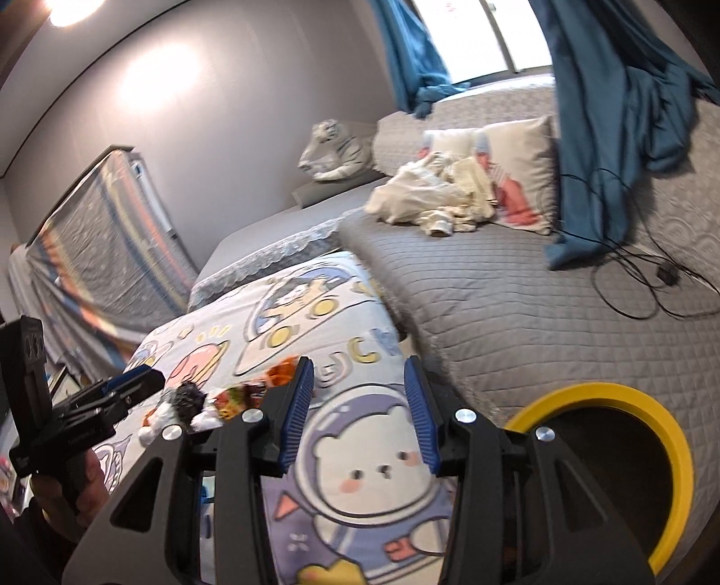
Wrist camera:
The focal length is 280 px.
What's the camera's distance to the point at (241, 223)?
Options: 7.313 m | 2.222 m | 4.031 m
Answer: 2.222 m
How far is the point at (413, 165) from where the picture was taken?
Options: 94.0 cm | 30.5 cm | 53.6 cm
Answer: 94.0 cm
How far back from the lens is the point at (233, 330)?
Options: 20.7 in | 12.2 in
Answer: 20.7 in
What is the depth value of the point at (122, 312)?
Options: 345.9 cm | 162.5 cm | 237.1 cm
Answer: 162.5 cm
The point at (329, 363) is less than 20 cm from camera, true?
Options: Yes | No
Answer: No
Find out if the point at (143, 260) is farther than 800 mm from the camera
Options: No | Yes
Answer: Yes
